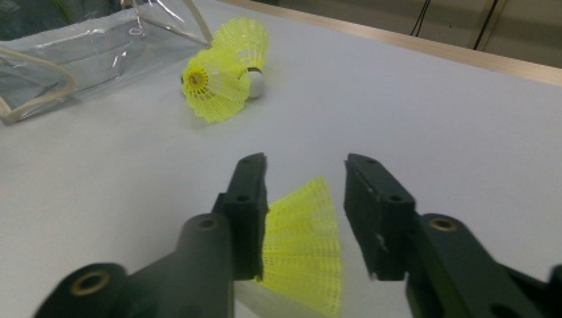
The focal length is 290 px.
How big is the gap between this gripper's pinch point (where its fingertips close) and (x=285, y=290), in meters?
0.07

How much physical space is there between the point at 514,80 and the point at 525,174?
0.508 ft

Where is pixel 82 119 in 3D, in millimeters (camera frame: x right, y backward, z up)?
(-193, -280, 38)

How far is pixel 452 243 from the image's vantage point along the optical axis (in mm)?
62

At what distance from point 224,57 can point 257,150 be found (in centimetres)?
10.8

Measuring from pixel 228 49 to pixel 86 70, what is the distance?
19.1 cm

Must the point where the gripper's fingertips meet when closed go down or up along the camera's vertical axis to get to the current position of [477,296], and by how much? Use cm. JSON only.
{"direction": "down", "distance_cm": 1.7}

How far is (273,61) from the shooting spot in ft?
1.18

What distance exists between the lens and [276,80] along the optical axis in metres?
0.32

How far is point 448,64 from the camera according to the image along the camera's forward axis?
0.34 metres

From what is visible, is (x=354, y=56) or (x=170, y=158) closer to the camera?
(x=170, y=158)

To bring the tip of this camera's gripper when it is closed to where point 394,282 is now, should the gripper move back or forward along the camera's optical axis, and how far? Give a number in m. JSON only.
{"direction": "forward", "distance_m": 0.044}

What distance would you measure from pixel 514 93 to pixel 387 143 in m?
0.17

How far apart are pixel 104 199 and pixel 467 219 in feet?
0.81

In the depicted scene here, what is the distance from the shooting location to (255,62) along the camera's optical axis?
29.4 cm

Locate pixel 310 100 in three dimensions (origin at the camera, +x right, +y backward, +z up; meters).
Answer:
(0.030, -0.292, 0.059)

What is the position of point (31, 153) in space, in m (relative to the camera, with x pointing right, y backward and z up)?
(-0.215, -0.246, 0.005)

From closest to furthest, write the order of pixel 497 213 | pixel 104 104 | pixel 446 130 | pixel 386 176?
pixel 386 176
pixel 497 213
pixel 446 130
pixel 104 104

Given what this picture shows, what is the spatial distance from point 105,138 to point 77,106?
3.00 inches

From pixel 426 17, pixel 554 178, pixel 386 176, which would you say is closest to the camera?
pixel 386 176

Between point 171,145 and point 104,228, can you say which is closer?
point 104,228

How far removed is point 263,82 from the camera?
28.8cm

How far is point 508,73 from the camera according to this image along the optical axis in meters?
0.35

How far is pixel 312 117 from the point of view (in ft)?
0.89

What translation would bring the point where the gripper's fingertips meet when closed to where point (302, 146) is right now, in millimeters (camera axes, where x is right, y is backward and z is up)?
(10, -128, 17)

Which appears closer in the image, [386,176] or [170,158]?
[386,176]

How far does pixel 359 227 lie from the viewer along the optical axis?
89 millimetres
